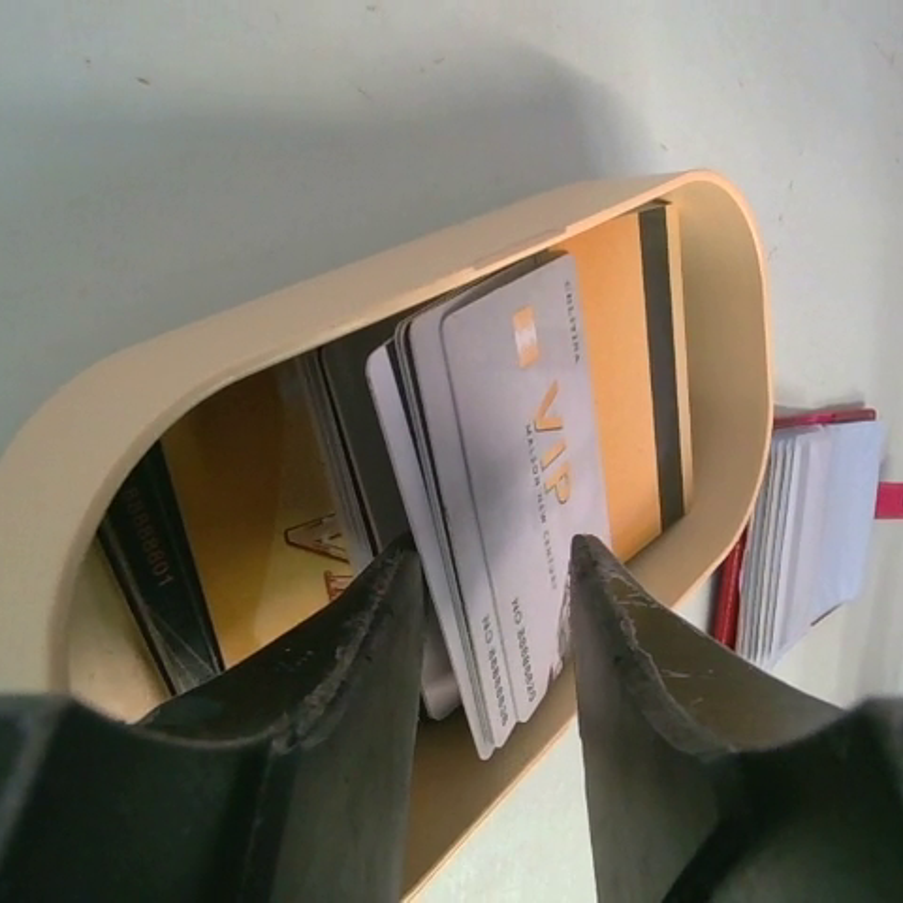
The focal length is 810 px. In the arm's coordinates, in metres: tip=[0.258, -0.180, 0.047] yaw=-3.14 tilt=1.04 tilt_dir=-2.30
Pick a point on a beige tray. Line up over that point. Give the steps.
Beige tray: pixel (49, 649)
Going straight down, the gripper lands at: (480, 547)
Offset right in the picture ≈ -0.076 m
Offset up in the picture ≈ 0.006 m (as if seen from straight overhead; perspective puts the point's pixel below the landing spot)
Picture right, in the arm's axes = (cos(yaw), sin(yaw)) = (cos(-3.14), sin(-3.14)) = (-1.000, -0.002)
Picture up, in the arm's axes = (-sin(yaw), cos(yaw)) = (0.002, -1.000)
Move = offset right · picture right + offset up · picture up = -0.076 · (-1.000, -0.002) + 0.006 · (0.002, -1.000) = (0.076, -0.006) m
Target = tip + move = (0.258, -0.180) + (0.076, -0.006) = (0.334, -0.186) m
Distance to move = √(0.076² + (-0.006)²) = 0.076 m
Lined up before moving (within 0.02 m)? 0.076 ≥ 0.02, so no
